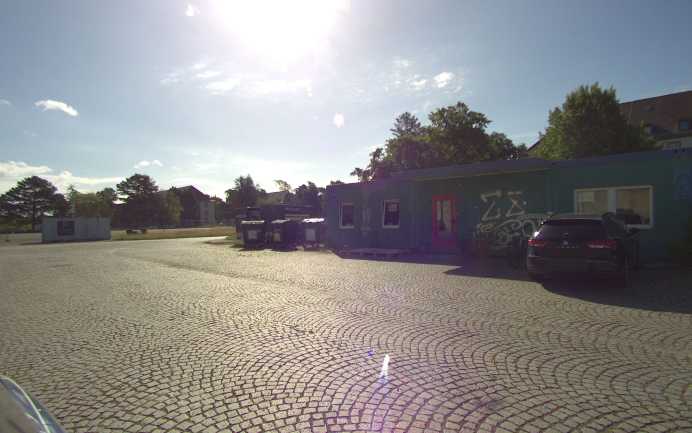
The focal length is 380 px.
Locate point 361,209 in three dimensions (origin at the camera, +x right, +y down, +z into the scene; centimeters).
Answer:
(70, -31, 1697)

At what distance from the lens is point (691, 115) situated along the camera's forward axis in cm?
5488

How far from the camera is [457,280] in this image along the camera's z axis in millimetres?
8907

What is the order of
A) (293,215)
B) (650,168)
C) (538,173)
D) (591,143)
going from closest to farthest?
1. (650,168)
2. (538,173)
3. (293,215)
4. (591,143)

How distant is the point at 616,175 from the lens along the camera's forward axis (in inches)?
431

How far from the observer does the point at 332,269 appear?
11.6 metres

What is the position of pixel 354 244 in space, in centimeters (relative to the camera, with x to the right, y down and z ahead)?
(41, 122, 1725)

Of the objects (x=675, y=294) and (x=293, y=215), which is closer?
(x=675, y=294)

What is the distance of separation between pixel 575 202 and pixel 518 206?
1609mm

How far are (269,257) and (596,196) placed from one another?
1170cm

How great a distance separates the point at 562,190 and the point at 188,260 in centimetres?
1410

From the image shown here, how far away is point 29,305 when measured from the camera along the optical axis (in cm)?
708

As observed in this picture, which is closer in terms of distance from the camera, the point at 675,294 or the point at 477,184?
the point at 675,294

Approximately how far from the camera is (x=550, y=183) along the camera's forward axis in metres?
12.0

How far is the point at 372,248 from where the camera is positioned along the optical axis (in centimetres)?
1648

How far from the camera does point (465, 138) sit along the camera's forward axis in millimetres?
39094

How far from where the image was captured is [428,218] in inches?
584

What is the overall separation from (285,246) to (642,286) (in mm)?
15314

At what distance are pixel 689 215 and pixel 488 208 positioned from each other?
5.14 metres

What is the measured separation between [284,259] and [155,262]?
5.68 metres

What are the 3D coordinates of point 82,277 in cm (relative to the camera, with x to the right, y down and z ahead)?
(-762, 172, 1081)

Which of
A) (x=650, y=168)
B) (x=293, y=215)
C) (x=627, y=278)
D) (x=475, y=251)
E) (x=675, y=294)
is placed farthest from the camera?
(x=293, y=215)

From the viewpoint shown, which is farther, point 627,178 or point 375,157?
point 375,157
